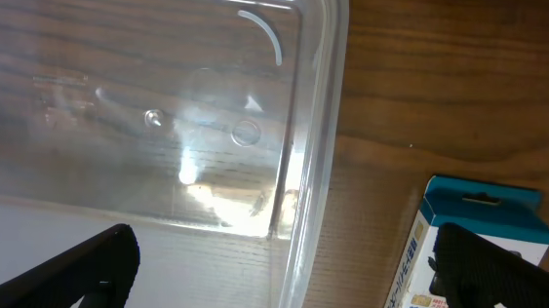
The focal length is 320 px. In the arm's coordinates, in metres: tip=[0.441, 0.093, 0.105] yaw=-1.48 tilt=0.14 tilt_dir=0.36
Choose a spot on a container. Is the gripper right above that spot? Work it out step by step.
Container: pixel (158, 63)
Spot straight below the gripper: (287, 136)
Error right in the picture: about -0.081 m
Error up in the picture: about 0.047 m
Picture right, in the arm's axes = (cos(yaw), sin(yaw)) = (cos(-1.48), sin(-1.48)) = (0.091, -0.996)
Picture up, in the arm's axes = (-sin(yaw), cos(yaw)) = (0.996, 0.091)
Move = error right * picture right + error up * picture up = -0.081 * (0.091, -0.996) + 0.047 * (0.996, 0.091) = (0.039, 0.085) m
New position = tip + move = (0.441, 0.093) + (0.039, 0.085) = (0.480, 0.178) m
Distance to move = sqrt(0.039^2 + 0.085^2) = 0.094 m
Lined up (within 0.02 m)? 0.094 >= 0.02, so no
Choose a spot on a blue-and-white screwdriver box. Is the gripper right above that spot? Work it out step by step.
Blue-and-white screwdriver box: pixel (491, 209)
Spot straight below the gripper: (287, 136)
Error right in the picture: about 0.133 m
Error up in the picture: about -0.044 m
Picture right, in the arm's axes = (cos(yaw), sin(yaw)) = (cos(-1.48), sin(-1.48)) = (0.091, -0.996)
Picture up, in the arm's axes = (-sin(yaw), cos(yaw)) = (0.996, 0.091)
Move = error right * picture right + error up * picture up = 0.133 * (0.091, -0.996) + (-0.044) * (0.996, 0.091) = (-0.032, -0.136) m
New position = tip + move = (0.441, 0.093) + (-0.032, -0.136) = (0.409, -0.043) m
Distance to move = sqrt((-0.032)^2 + (-0.136)^2) = 0.140 m
Lined up (within 0.02 m)? 0.140 >= 0.02, so no
